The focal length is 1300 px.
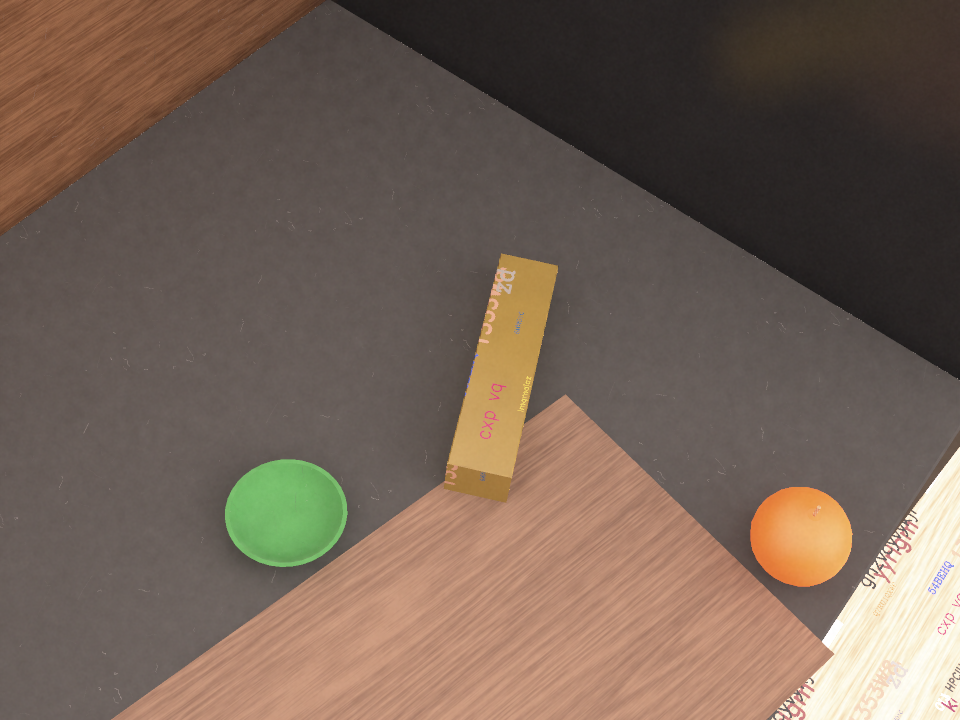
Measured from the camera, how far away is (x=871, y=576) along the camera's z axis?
1.918 m

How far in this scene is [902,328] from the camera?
3.336ft

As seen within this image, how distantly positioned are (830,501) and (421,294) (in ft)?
1.131

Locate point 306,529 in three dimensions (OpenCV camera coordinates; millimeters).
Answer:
(-117, 115, 877)

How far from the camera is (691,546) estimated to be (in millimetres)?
899

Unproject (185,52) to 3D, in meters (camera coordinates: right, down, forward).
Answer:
(-0.245, -0.256, 1.078)

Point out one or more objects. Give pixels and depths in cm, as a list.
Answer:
- bowl (286, 513): 88.2 cm

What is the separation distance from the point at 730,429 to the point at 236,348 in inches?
14.60

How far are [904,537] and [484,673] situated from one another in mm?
1298

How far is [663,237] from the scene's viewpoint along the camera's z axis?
106.1cm

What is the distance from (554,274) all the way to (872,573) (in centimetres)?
114.3

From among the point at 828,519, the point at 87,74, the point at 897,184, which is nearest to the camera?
the point at 828,519

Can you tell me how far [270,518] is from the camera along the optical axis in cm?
87.9

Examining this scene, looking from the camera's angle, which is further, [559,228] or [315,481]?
[559,228]

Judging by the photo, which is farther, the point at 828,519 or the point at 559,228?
the point at 559,228

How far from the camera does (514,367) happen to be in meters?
0.928

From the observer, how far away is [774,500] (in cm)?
86.7

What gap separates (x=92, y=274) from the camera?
988mm
